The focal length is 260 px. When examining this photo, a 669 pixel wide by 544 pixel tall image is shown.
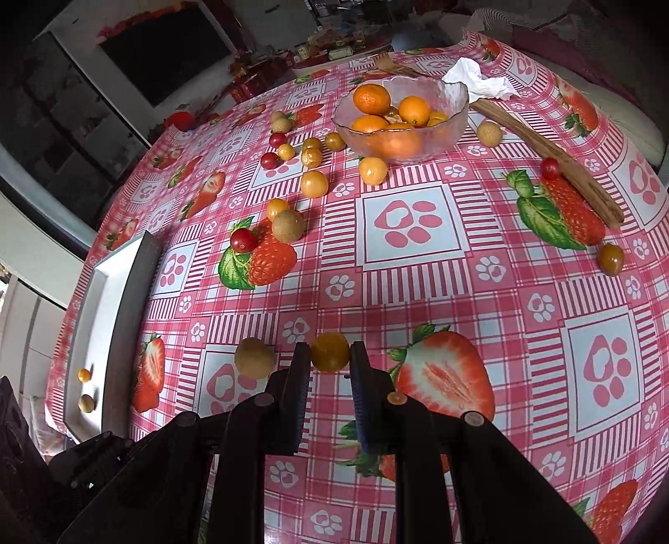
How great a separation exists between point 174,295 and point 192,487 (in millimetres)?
233

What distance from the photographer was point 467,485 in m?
0.046

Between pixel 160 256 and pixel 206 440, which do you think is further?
pixel 160 256

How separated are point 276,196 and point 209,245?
0.088m

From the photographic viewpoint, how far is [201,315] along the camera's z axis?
0.207 meters

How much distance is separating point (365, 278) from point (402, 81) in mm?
217

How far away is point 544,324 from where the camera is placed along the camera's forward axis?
0.352 feet

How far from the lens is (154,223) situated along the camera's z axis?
35.5 centimetres

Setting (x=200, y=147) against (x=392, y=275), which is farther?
(x=200, y=147)

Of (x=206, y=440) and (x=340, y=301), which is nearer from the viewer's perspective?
(x=206, y=440)

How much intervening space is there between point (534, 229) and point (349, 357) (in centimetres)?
15.1

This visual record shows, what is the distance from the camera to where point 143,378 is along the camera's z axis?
20.5 cm

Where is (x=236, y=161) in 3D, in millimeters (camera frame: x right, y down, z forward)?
(-133, -181, 325)

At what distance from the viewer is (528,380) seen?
9.9cm

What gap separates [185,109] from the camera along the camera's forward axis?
1.801 metres

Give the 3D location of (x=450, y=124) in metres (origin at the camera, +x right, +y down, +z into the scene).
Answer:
(0.089, -0.118, 0.145)

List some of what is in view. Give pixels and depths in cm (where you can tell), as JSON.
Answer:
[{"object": "crumpled tissue", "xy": [479, 82]}, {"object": "orange-yellow berry", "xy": [329, 352], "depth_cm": 11.8}, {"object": "wooden stick", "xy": [580, 178]}]

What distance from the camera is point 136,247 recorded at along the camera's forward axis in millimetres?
293
